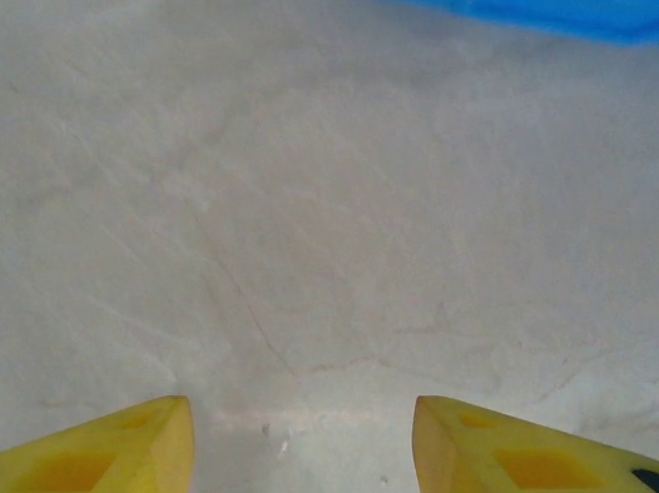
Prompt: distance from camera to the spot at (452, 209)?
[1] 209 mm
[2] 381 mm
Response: 1

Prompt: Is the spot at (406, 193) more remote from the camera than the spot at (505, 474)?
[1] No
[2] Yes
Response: 2

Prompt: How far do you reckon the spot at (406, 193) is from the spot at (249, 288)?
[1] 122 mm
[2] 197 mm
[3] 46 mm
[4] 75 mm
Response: 4

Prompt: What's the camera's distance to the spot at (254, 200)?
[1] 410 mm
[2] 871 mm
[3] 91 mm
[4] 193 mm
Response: 4

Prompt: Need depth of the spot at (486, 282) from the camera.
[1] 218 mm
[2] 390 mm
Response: 1

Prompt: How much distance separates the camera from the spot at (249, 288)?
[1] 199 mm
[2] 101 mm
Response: 1

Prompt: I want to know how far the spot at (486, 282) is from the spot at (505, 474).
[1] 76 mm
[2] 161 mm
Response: 2

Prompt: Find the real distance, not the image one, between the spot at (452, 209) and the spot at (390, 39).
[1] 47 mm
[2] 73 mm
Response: 2

